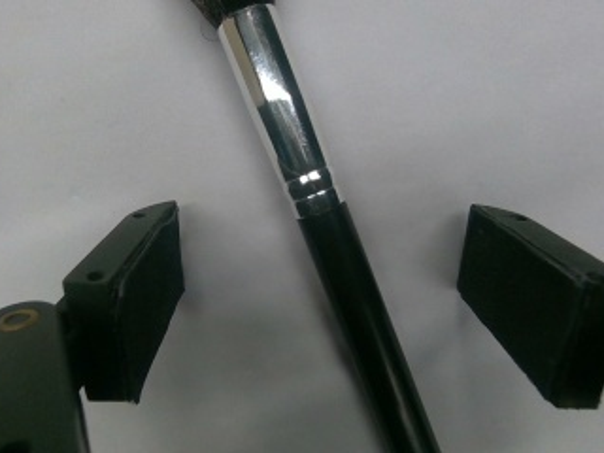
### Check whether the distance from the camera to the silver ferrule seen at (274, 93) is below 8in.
Yep

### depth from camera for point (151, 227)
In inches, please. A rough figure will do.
It's about 3in away.

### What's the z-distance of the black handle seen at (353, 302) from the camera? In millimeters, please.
About 96mm from the camera.

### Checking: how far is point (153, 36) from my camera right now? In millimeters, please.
Point (153, 36) sits about 100mm away.

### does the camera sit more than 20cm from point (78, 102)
Nope

